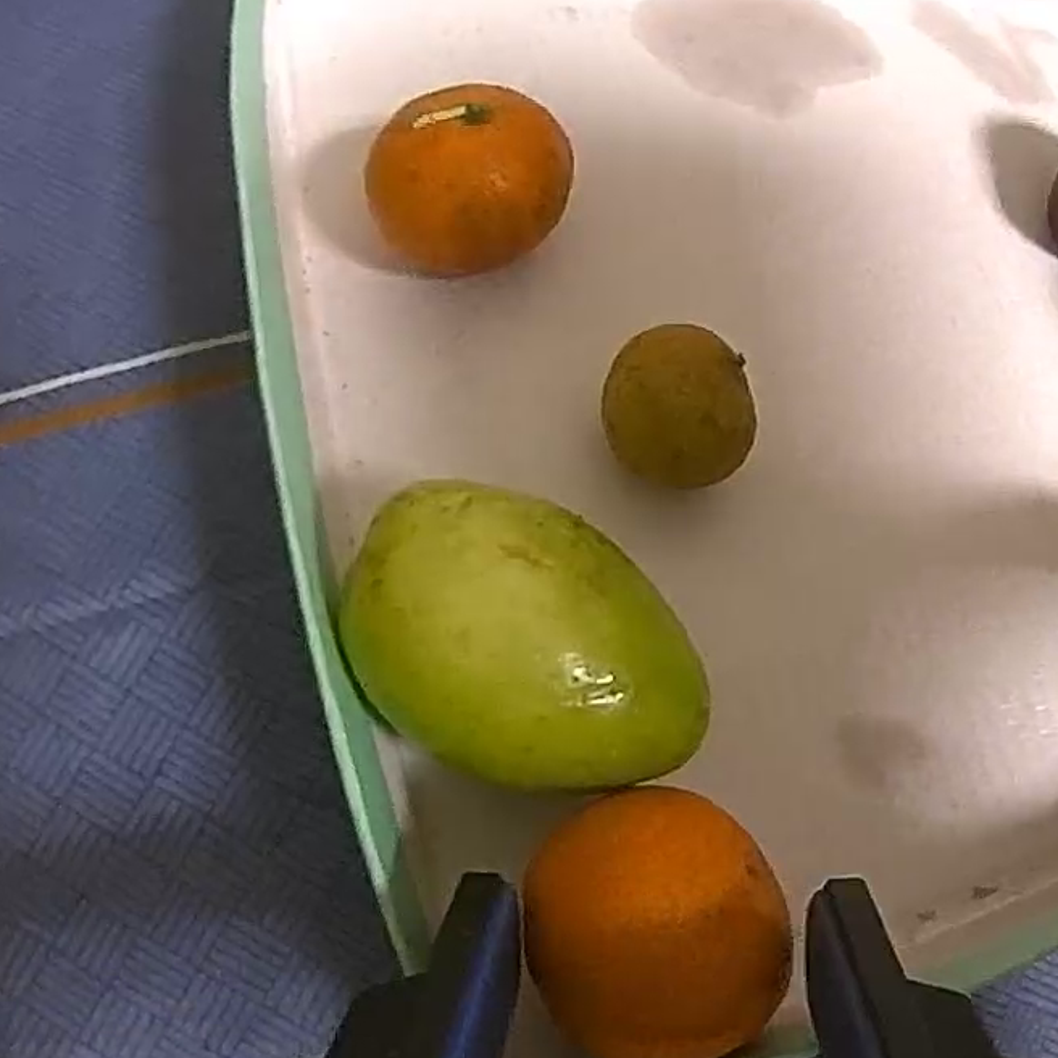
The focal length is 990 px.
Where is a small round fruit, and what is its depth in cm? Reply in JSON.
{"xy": [674, 402], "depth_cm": 14.6}
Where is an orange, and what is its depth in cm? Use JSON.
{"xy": [657, 931], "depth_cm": 11.1}
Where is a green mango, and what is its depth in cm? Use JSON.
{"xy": [513, 634], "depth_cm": 11.9}
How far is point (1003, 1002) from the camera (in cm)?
15.8
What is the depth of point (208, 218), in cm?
16.2
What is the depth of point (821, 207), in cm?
18.9
